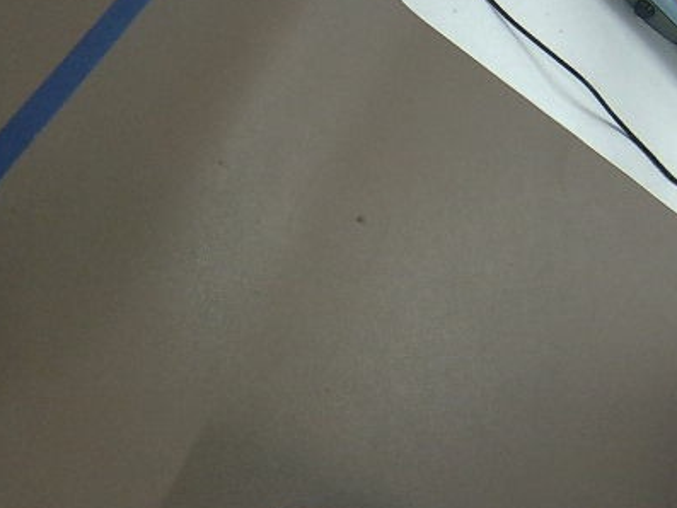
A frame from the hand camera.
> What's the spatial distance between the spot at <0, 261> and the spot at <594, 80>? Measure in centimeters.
About 48.1 cm
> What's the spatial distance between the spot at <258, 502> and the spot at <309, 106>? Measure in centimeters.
About 15.4 cm
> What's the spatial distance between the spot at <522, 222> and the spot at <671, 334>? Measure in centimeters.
About 9.1 cm
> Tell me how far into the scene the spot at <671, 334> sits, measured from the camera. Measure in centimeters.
About 37.5 cm
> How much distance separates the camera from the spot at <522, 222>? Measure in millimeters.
About 355 mm
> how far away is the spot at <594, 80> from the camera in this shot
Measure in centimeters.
About 59.7 cm
